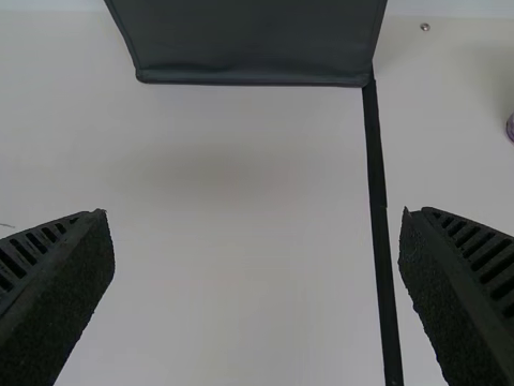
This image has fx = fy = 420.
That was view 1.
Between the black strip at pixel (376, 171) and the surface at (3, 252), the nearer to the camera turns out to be the surface at (3, 252).
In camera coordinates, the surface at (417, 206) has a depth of 46 cm.
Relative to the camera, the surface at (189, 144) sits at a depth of 51 cm.
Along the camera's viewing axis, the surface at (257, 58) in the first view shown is 51 cm out.
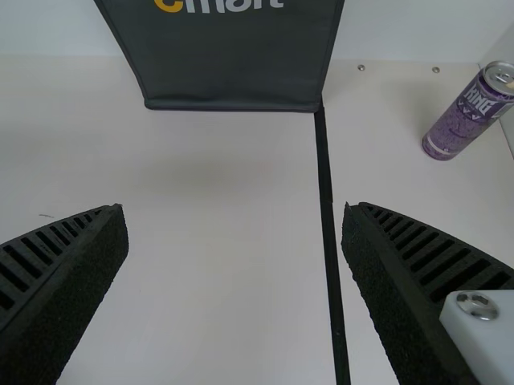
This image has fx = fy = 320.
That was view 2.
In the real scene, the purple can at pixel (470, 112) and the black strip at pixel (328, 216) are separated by 23 cm, point to point.
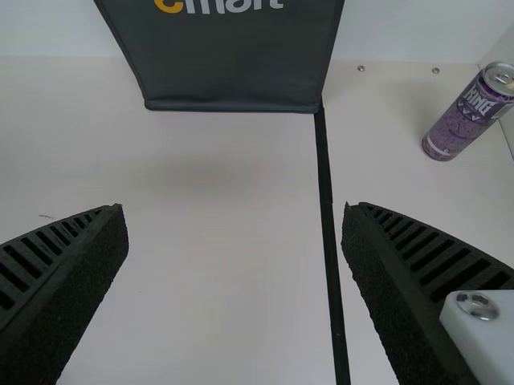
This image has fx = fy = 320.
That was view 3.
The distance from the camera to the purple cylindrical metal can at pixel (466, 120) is 42 cm.
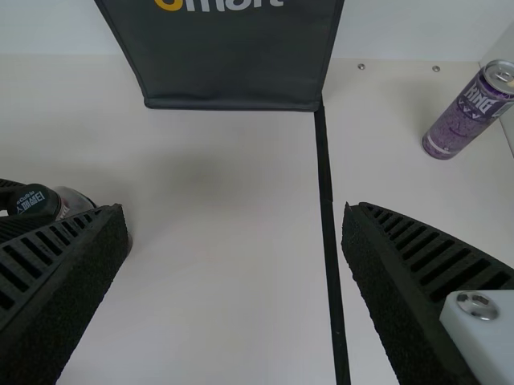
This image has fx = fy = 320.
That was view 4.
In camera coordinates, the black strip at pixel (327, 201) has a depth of 47 cm.
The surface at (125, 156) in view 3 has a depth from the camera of 50 cm.
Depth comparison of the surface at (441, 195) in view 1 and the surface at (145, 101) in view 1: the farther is the surface at (145, 101) in view 1.
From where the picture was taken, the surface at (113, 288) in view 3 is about 41 cm away.
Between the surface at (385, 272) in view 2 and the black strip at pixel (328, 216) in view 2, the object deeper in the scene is the black strip at pixel (328, 216) in view 2.
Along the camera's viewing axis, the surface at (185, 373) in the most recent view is 37 cm out.
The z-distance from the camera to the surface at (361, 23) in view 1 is 45 cm.
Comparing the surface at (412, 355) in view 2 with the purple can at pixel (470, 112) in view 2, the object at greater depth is the purple can at pixel (470, 112) in view 2.
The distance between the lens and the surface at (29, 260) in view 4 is 8 cm.
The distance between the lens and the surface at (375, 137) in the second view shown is 52 cm.
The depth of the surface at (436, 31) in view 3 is 54 cm.
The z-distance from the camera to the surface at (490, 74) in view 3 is 38 cm.
